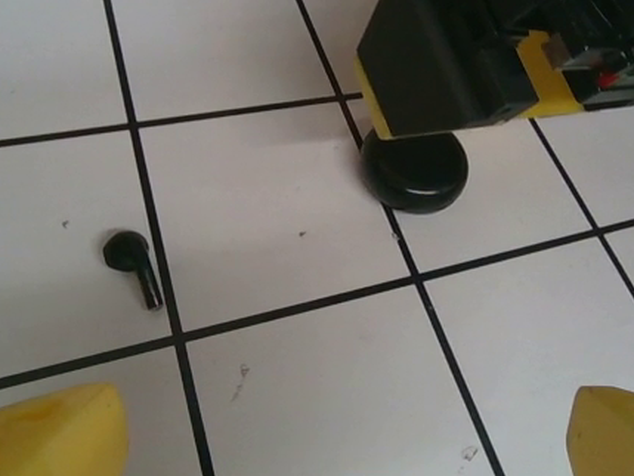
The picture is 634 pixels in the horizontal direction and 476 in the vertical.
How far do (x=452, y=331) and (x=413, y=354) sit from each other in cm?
2.0

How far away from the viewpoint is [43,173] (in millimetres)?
241

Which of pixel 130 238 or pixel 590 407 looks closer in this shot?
pixel 590 407

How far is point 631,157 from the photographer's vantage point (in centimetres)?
30.4

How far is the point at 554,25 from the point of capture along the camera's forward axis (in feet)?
0.526

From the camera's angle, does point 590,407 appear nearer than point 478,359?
Yes

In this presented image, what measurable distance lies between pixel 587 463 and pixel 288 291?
158 mm

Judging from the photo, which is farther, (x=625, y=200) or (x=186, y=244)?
(x=625, y=200)

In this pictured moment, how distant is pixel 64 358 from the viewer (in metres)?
0.210

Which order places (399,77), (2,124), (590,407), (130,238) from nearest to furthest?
(590,407) → (399,77) → (130,238) → (2,124)

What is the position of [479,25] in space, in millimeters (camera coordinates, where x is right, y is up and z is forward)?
(51, 66, 177)

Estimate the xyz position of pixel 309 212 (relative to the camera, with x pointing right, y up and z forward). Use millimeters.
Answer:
(-3, 11, 254)

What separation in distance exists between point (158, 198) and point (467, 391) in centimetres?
14.7

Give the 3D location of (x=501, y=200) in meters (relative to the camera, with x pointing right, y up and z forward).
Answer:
(0.088, 0.018, 0.276)

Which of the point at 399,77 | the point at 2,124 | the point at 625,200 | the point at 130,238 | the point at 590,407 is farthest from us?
the point at 625,200

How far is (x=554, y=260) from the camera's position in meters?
0.265

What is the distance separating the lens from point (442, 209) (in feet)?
0.846

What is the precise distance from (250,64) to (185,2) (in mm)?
53

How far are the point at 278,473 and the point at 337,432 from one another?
0.98 inches

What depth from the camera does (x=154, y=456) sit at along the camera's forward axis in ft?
0.658

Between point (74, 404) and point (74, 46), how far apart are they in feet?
0.769

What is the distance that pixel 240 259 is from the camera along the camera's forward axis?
23.9 centimetres

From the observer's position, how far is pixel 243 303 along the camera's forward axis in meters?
0.230
